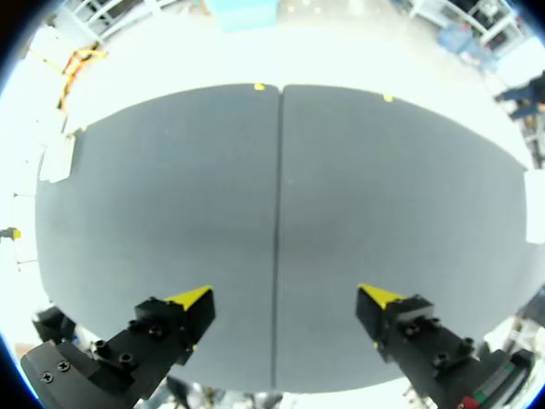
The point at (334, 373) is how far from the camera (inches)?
11.9 inches

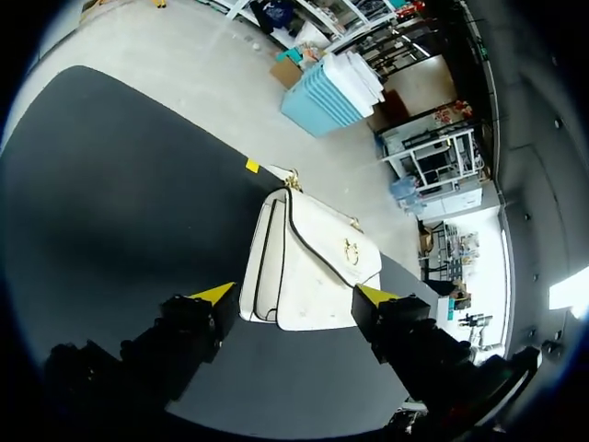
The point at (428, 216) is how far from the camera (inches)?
180.9 inches

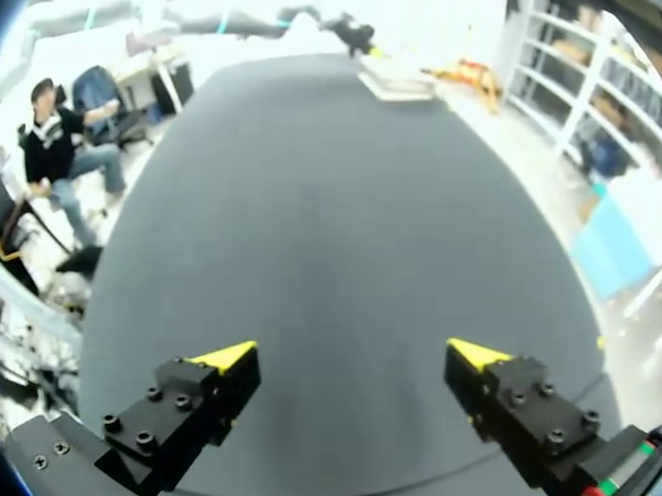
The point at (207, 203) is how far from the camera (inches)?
13.0 inches

